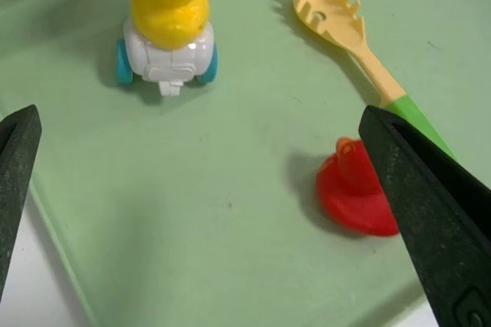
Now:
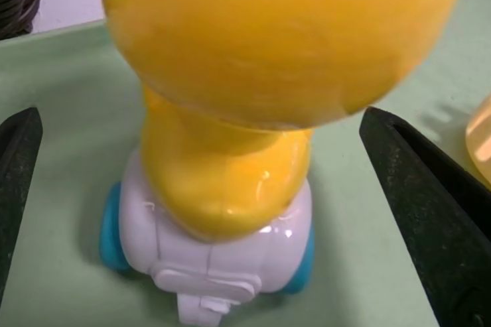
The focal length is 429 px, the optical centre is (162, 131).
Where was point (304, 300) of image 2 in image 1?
[218, 88]
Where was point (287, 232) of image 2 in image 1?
[203, 46]
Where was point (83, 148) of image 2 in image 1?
[90, 33]
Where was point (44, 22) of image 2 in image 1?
out of view
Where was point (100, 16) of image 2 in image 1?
out of view
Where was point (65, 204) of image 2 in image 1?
[88, 62]
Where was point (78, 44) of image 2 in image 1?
out of view
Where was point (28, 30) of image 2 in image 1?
out of view
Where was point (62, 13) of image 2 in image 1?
out of view
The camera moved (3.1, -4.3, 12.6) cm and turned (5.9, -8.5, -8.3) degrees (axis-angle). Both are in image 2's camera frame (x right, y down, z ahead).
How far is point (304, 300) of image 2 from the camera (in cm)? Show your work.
Match in image 1: (218, 88)
Lens distortion: small
With the camera's turn undone = (218, 88) rotated by (-5.9, 8.5, 8.3) degrees = (287, 145)
Parallax in y = 145 − 300 = -155 px
Pixels from centre = 145 − 131 = 14 px
Depth = (focal length × move down − pixels from centre × move ahead) / parallax = (429 × (-4.3) − 14 × 12.6) / (-155) = (-1844.7 − 176.4) / (-155) = -2021.1 / (-155) = 13.0 cm
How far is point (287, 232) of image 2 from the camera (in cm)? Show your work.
Match in image 1: (203, 46)
Lens distortion: small
With the camera's turn undone = (203, 46) rotated by (-5.9, 8.5, 8.3) degrees = (276, 101)
Parallax in y = 101 − 232 = -131 px
Pixels from centre = 101 − 131 = -30 px
Depth = (focal length × move down − pixels from centre × move ahead) / parallax = (429 × (-4.3) − (-30) × 12.6) / (-131) = (-1844.7 − (-378)) / (-131) = -1466.7 / (-131) = 11.2 cm
